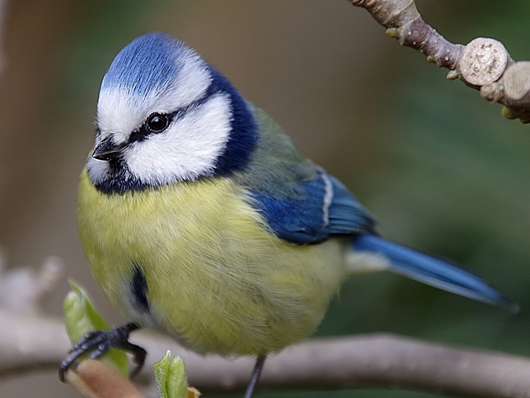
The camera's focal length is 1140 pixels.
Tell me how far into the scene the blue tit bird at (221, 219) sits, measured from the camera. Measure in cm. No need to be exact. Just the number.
21
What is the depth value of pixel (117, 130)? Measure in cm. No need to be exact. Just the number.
21
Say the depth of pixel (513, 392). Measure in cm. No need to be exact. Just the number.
23
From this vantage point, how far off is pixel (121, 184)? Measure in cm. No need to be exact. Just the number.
21
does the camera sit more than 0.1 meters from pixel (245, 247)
Yes
